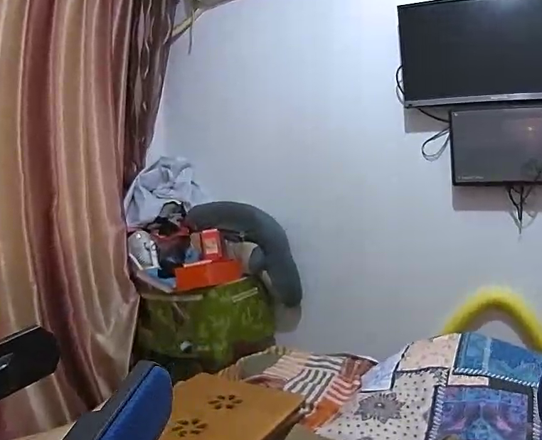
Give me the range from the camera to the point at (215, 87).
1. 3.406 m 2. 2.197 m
2. 2.197 m
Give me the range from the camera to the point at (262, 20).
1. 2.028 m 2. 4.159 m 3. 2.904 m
1. 2.028 m
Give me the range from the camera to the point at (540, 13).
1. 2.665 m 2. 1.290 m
2. 1.290 m
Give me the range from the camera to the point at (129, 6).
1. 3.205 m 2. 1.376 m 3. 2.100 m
3. 2.100 m
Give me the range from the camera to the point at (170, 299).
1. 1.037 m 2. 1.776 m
2. 1.776 m
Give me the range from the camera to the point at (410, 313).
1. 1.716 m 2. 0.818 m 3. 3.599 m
1. 1.716 m
